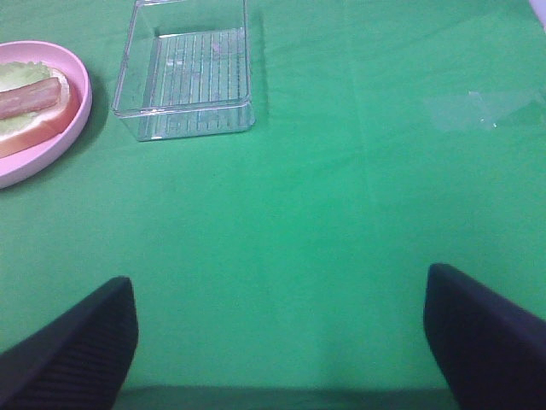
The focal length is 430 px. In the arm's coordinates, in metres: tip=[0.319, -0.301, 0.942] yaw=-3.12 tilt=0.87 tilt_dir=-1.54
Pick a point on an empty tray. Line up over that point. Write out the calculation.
Empty tray: at (182, 107)
Going straight down, the gripper lands at: (271, 376)
Error right in the image ≈ -0.083 m
Error up in the image ≈ 0.234 m
Image right, in the arm's axes = (cos(yaw), sin(yaw)) = (cos(-3.12), sin(-3.12)) = (-1.000, -0.022)
Image up, in the arm's axes = (-sin(yaw), cos(yaw)) = (0.022, -1.000)
Move = error right × image right + error up × image up = -0.083 × (-1.000, -0.022) + 0.234 × (0.022, -1.000) = (0.088, -0.232) m
New position = tip + move = (0.319, -0.301) + (0.088, -0.232) = (0.407, -0.533) m
Distance to move = √(0.088² + (-0.232)²) = 0.248 m
Lined up already (within 0.02 m)? 0.248 ≥ 0.02, so no
